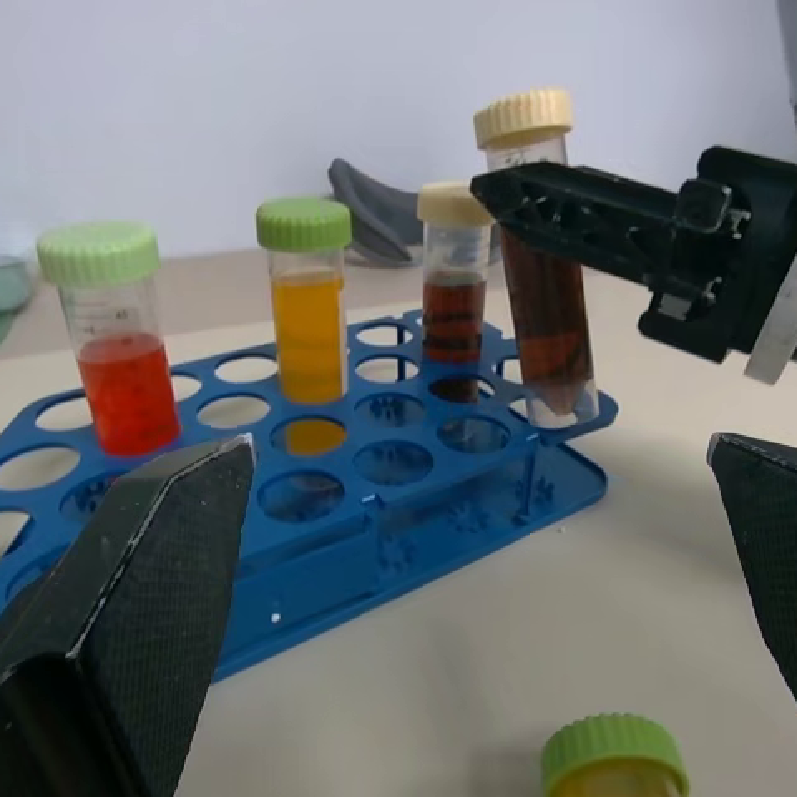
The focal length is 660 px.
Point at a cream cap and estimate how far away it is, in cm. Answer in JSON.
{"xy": [528, 117], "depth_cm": 21.4}
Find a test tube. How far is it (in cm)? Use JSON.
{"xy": [100, 264], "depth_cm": 19.2}
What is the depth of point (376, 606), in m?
0.225
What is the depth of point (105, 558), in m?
0.062
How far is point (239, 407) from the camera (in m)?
0.279
